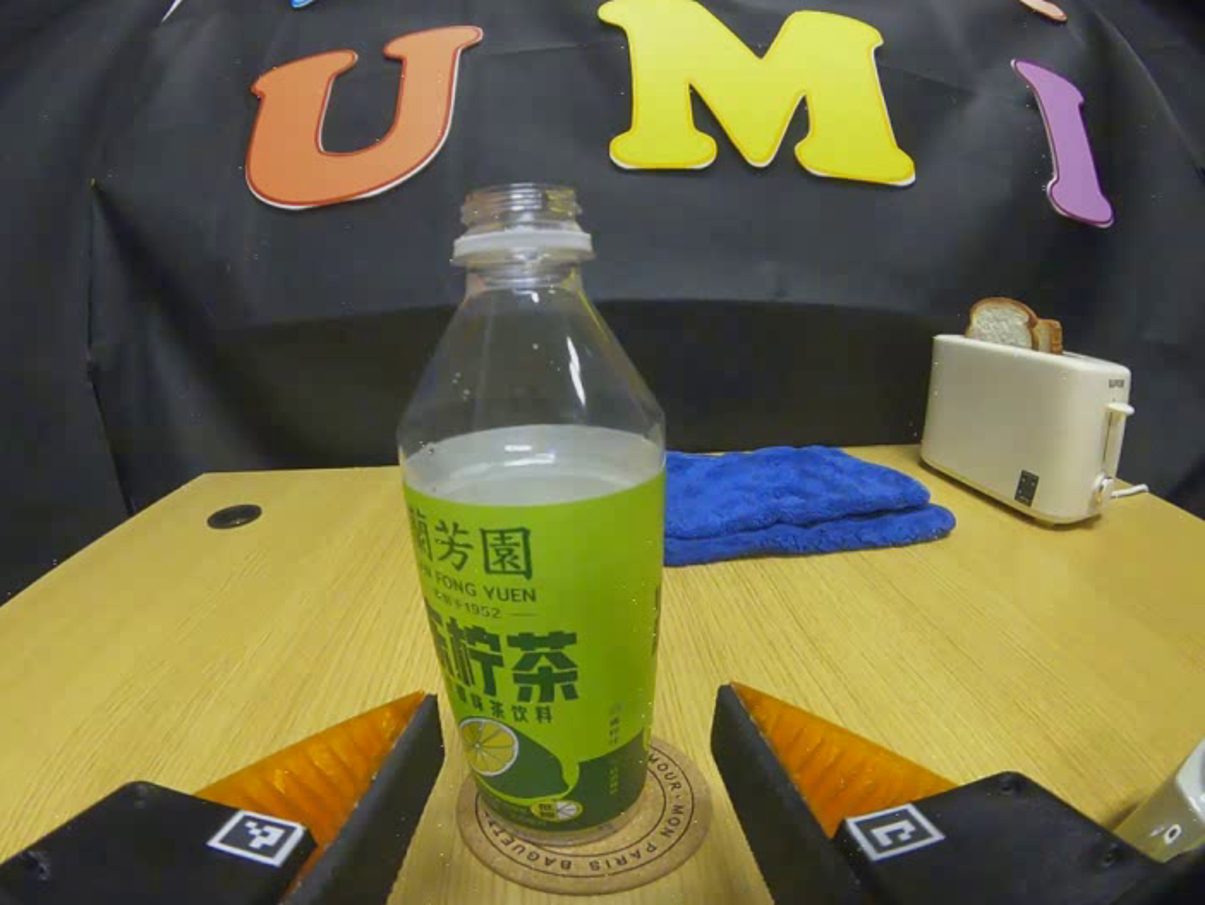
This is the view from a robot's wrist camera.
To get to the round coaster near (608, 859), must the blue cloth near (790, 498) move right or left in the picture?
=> Left.
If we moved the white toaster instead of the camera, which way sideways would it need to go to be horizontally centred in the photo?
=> Left.
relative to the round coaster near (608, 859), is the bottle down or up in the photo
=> Up.
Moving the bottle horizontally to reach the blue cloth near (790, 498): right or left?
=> Right.
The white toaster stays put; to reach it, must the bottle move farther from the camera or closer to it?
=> Farther.
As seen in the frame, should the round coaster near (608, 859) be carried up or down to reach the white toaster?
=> Up.
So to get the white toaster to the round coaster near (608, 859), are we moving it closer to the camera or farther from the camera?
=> Closer.
